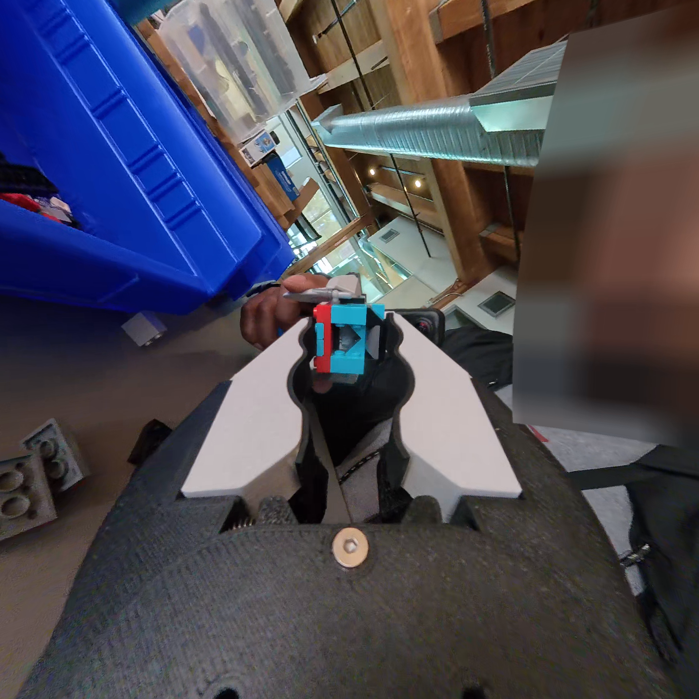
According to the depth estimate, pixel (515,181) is 3.31 m from the camera.
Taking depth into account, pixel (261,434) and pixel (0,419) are 0.10 m apart.
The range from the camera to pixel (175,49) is 1.09 m.
